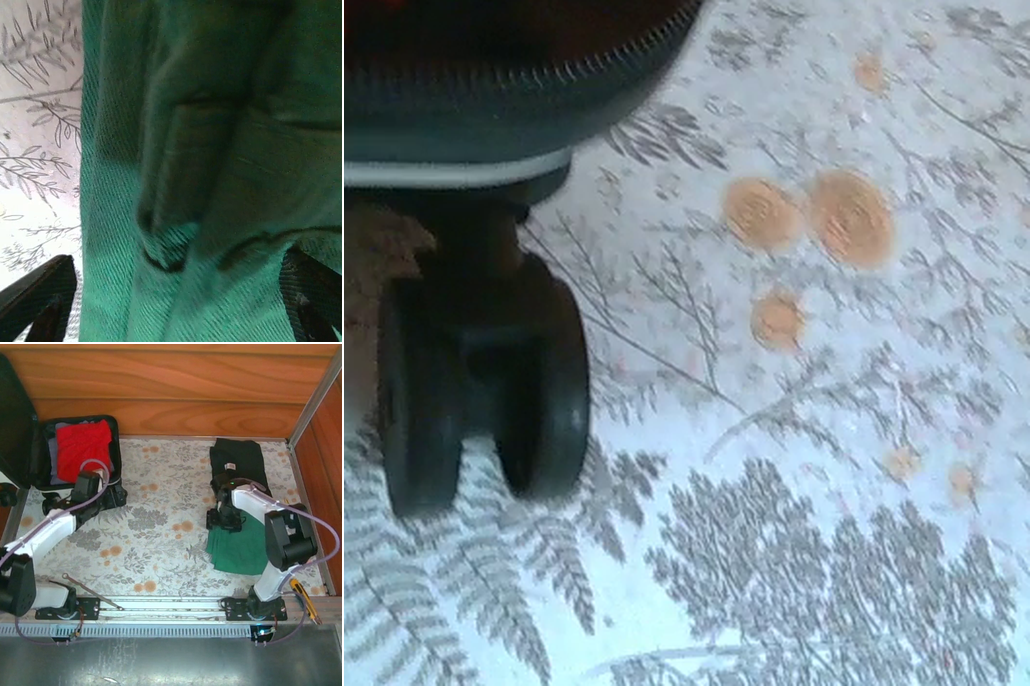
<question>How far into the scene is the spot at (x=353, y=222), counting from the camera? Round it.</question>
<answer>21 centimetres</answer>
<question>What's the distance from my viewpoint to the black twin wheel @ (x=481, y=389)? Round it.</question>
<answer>16 centimetres</answer>
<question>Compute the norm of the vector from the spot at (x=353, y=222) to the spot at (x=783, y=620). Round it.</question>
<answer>17 centimetres</answer>
